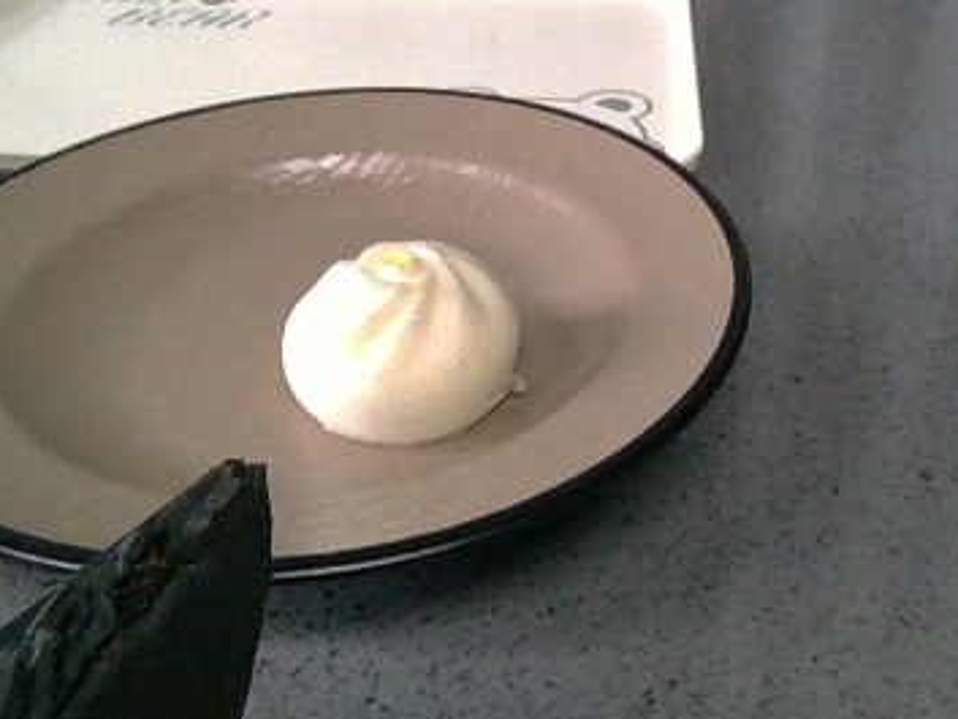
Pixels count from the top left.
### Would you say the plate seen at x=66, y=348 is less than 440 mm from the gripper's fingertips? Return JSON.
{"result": true}

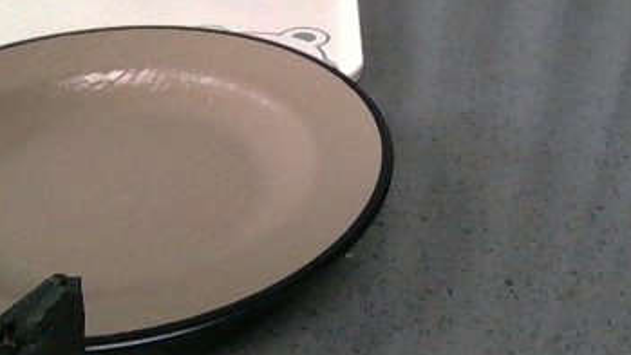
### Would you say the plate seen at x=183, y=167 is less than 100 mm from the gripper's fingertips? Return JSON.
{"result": false}

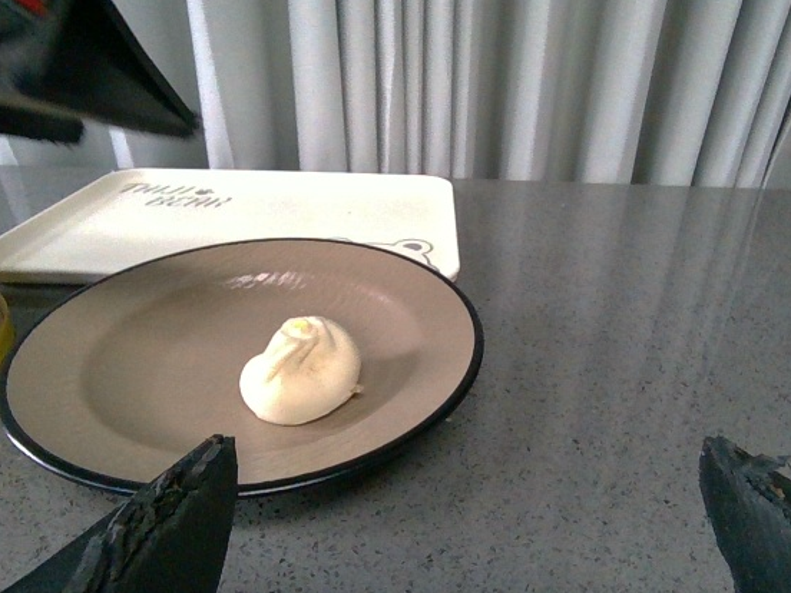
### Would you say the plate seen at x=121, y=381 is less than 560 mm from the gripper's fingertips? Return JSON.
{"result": true}

